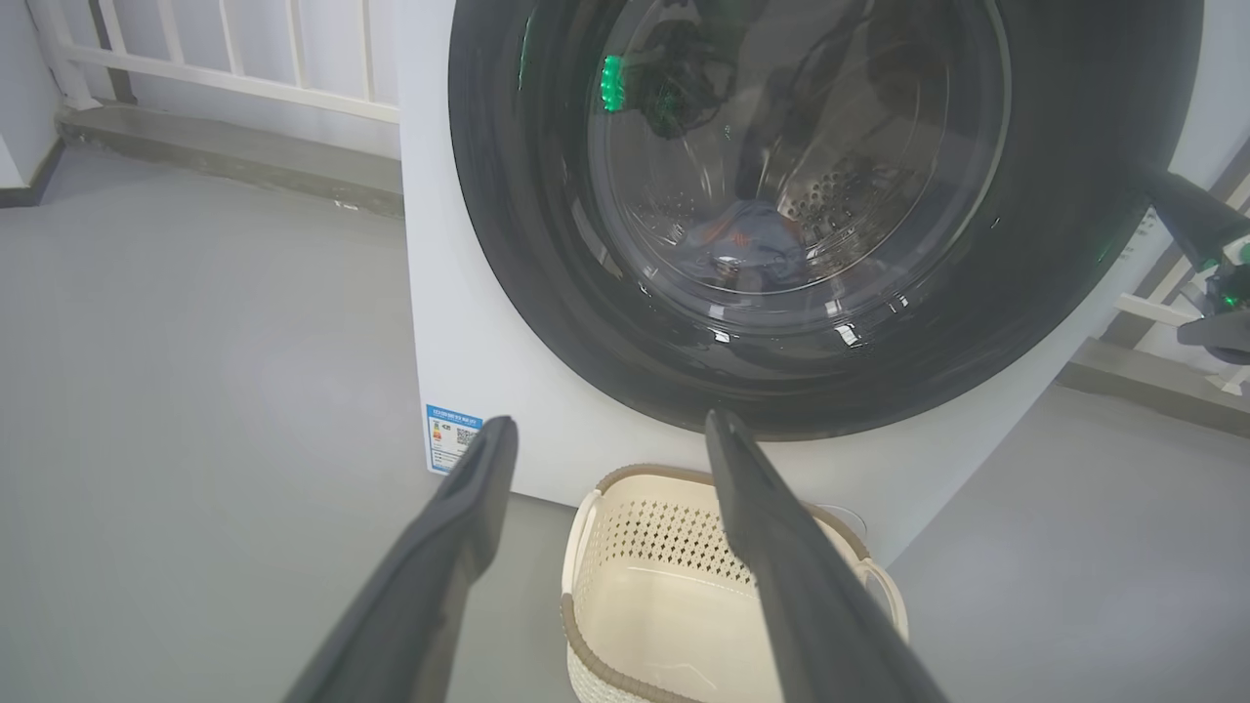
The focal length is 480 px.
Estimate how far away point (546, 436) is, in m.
0.541
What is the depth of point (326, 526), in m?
0.544
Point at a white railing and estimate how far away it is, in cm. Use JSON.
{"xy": [236, 81], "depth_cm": 125.6}
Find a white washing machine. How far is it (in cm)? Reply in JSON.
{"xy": [675, 257], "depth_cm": 42.0}
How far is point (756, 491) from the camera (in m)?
0.080
